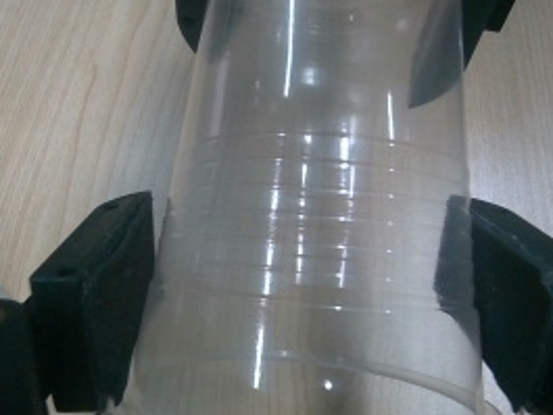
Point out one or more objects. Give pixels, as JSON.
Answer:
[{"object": "clear cup", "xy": [320, 222]}]

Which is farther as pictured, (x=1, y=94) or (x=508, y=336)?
(x=1, y=94)

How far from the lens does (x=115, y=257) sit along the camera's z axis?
0.076m

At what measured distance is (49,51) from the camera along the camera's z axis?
0.775ft

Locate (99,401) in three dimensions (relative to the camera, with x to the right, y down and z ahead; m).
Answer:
(-0.029, 0.032, 0.072)

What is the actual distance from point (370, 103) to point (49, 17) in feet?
0.784

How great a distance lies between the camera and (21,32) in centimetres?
24.4

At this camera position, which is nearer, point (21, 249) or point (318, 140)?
point (318, 140)

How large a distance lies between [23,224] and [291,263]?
0.540ft

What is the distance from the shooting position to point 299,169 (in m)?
0.075

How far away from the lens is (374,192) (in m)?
0.074

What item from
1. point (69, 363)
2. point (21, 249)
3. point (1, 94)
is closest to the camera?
point (69, 363)

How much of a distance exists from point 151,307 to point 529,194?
0.155m

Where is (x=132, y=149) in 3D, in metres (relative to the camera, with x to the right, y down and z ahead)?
(-0.066, -0.027, 0.205)

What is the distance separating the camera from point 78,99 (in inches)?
8.66

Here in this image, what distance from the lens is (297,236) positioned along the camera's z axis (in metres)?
0.073

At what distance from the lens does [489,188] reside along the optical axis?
18.2 centimetres

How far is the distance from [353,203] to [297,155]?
12 mm
